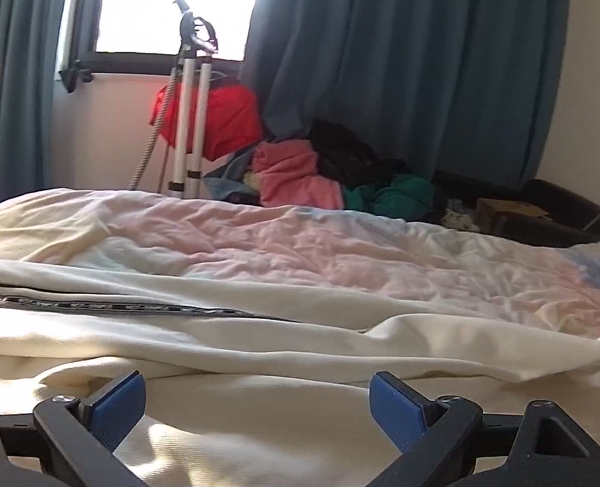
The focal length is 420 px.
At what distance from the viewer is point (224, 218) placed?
0.714m

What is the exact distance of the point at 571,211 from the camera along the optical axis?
165.0cm

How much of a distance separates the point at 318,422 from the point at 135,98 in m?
1.734

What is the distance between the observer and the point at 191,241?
62.0 centimetres

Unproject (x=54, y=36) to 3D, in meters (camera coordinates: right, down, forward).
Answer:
(-1.012, -0.915, 1.417)

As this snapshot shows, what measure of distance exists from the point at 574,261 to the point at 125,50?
1935 mm

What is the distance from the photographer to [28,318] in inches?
12.59

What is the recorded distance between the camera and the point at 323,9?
63.45 inches

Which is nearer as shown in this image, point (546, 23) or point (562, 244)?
point (562, 244)

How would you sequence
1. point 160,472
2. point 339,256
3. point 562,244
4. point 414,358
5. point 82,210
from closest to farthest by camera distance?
point 160,472
point 414,358
point 82,210
point 339,256
point 562,244

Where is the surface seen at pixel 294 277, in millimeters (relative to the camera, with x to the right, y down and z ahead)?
(-7, 49, 597)

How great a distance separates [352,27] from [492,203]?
3.121 ft

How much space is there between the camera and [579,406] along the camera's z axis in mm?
394

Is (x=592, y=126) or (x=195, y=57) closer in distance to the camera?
(x=195, y=57)

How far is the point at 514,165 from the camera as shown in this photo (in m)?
2.020

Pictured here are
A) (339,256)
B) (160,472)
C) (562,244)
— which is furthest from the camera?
(562,244)

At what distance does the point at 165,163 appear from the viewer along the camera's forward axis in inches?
59.15

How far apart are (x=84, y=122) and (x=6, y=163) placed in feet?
1.317

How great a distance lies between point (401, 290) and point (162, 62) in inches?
61.01

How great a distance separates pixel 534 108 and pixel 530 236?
1014mm

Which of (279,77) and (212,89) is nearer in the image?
(212,89)

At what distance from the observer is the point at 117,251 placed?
0.537 metres

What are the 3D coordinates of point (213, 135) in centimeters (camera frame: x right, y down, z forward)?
(-29.7, -38.3, 143.2)
